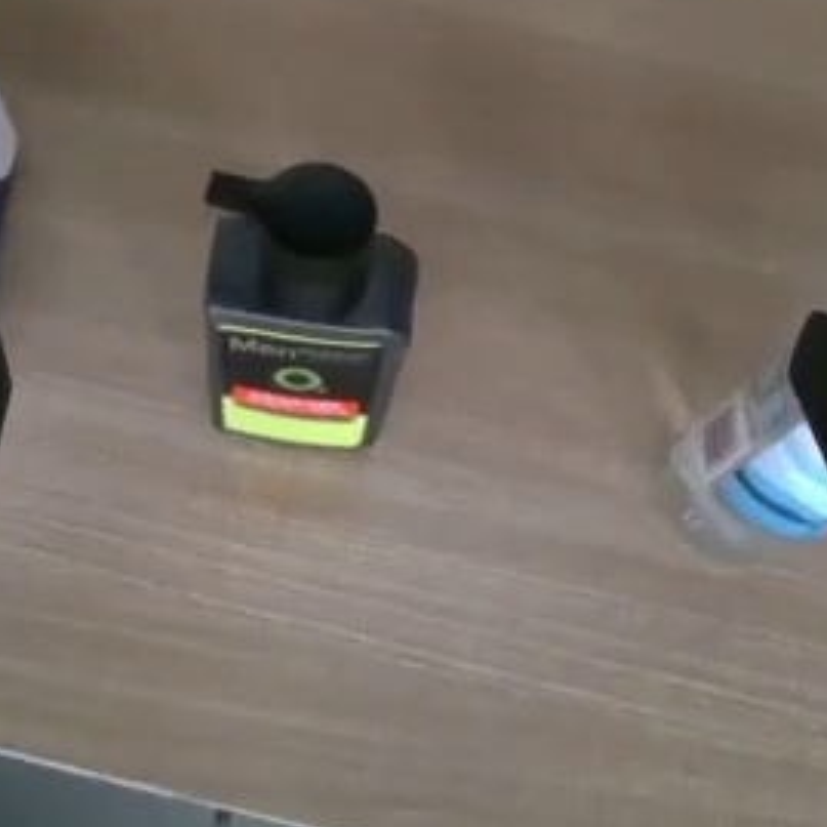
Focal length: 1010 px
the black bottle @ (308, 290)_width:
0.064 m
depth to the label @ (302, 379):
0.335 m
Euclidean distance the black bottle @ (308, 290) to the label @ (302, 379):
0.047 m
